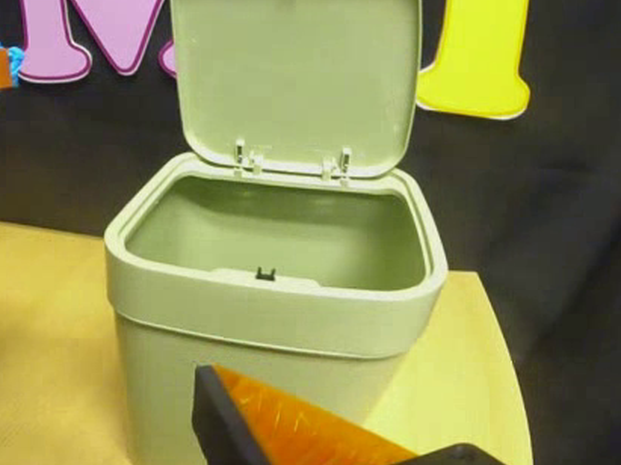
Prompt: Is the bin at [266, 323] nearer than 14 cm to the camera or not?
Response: No.

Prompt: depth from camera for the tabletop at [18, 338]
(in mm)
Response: 488 mm.

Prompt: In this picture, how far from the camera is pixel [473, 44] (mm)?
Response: About 525 mm from the camera.

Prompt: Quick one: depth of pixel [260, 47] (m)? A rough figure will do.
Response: 0.35 m from the camera.

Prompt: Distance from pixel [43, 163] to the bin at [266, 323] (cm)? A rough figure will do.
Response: Looks like 54 cm.

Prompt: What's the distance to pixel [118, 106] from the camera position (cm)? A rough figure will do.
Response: 56 cm from the camera.

